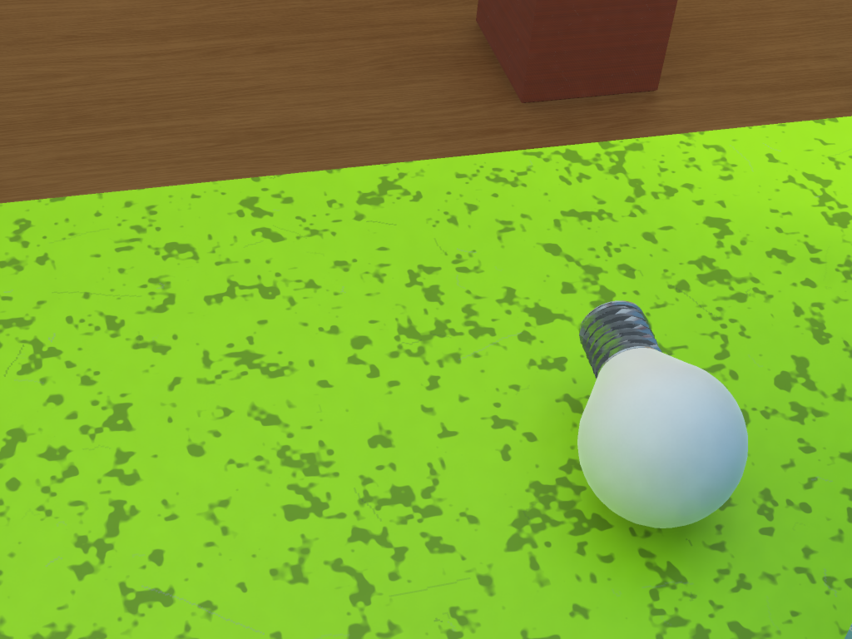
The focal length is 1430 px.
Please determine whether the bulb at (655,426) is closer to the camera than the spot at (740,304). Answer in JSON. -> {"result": true}
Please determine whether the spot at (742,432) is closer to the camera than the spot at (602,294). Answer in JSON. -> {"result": true}
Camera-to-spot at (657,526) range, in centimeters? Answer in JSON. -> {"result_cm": 47.8}
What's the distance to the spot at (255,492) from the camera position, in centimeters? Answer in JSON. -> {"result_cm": 49.3}
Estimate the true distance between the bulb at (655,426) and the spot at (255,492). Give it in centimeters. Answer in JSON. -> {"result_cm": 13.9}
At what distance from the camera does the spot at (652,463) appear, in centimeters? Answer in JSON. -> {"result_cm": 45.9}
